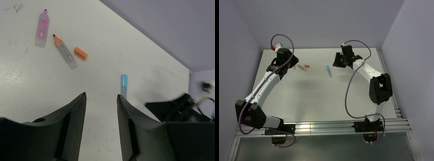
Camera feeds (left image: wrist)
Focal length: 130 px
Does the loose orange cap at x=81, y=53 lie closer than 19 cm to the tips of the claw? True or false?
False
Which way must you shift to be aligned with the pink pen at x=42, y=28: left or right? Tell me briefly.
For the pink pen at x=42, y=28, it's left.
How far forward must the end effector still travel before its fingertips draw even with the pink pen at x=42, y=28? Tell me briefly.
The pink pen at x=42, y=28: 23.6 cm.
